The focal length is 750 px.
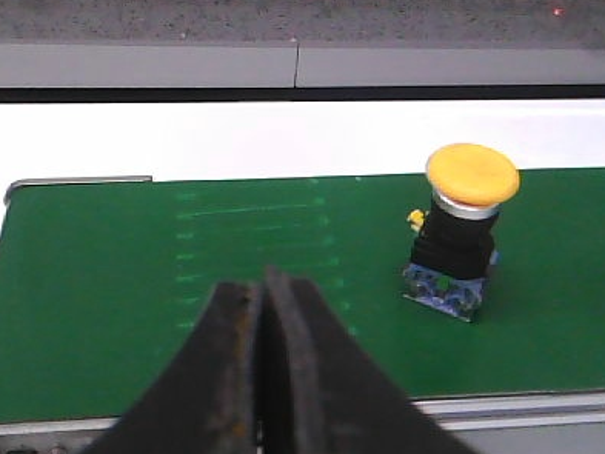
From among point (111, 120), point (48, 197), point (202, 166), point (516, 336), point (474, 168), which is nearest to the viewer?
point (474, 168)

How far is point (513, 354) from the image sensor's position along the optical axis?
34.5cm

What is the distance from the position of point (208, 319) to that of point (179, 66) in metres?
0.512

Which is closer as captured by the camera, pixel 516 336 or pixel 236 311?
pixel 236 311

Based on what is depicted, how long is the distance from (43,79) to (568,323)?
1.401 feet

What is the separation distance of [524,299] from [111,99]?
0.374 metres

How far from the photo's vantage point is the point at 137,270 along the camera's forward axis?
367 mm

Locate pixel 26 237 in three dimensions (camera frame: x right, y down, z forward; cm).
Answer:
(-13.9, 0.6, 37.8)

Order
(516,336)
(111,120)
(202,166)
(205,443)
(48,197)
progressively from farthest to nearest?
(111,120)
(202,166)
(48,197)
(516,336)
(205,443)

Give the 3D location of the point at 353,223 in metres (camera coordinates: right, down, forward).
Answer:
(0.027, -0.002, 0.402)

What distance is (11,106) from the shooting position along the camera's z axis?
1.909 ft

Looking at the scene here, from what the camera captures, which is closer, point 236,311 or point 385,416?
point 385,416

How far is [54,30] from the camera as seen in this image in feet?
1.804

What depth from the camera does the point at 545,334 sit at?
13.96 inches

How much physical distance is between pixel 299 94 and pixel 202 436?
560 millimetres

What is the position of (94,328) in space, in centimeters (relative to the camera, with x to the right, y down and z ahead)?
(-9.3, 4.5, 33.8)

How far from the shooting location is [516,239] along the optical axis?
401mm

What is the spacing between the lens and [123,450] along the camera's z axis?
0.227 feet

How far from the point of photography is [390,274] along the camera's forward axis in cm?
37.6

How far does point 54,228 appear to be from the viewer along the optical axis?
1.257 feet

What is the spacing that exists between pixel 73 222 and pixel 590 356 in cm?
25.5

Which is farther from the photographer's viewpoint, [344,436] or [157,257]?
[157,257]

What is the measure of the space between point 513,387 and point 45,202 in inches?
9.74
